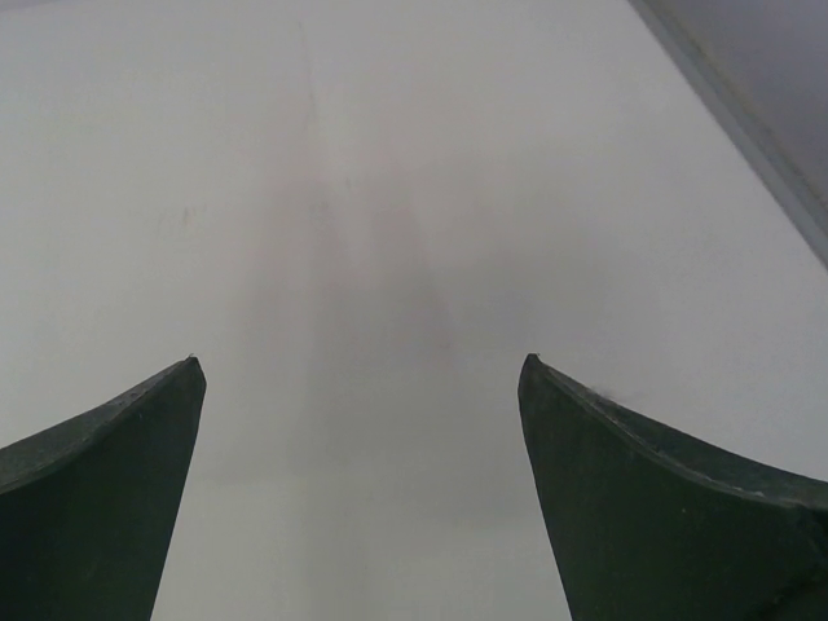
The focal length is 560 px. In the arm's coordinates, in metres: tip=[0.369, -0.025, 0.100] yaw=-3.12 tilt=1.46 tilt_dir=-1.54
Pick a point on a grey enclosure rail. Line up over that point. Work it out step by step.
Grey enclosure rail: pixel (796, 196)
Spot straight below the gripper: (386, 476)
Offset right in the picture ≈ 0.226 m
Offset up in the picture ≈ 0.147 m
Picture right, in the arm's axes = (cos(yaw), sin(yaw)) = (cos(-3.12), sin(-3.12)) = (-1.000, -0.022)
Picture up, in the arm's axes = (-sin(yaw), cos(yaw)) = (0.022, -1.000)
Move = offset right × picture right + offset up × picture up = 0.226 × (-1.000, -0.022) + 0.147 × (0.022, -1.000) = (-0.223, -0.152) m
Goal = tip + move = (0.369, -0.025) + (-0.223, -0.152) = (0.146, -0.177) m
Distance to move = √((-0.223)² + (-0.152)²) = 0.270 m
Lined up before the move (within 0.02 m)? 0.270 ≥ 0.02, so no
